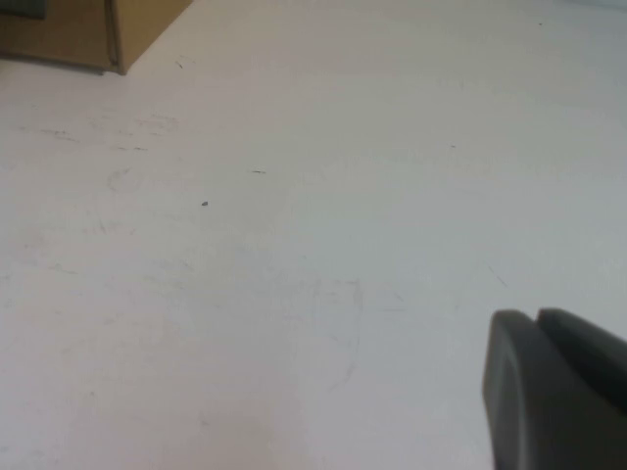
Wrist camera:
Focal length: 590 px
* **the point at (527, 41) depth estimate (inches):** 23.9
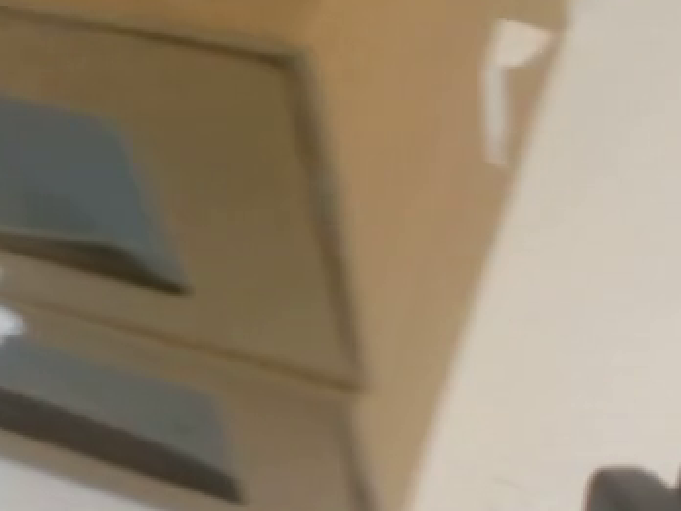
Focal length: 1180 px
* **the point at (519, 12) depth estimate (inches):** 18.5
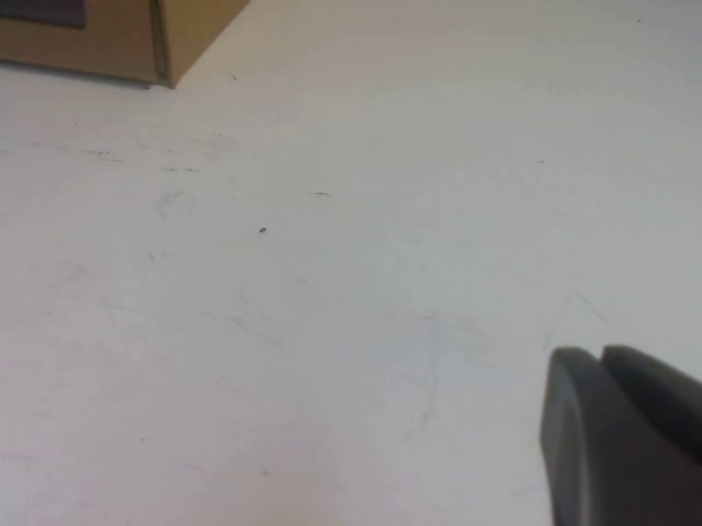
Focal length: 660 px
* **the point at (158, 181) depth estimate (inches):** 15.1
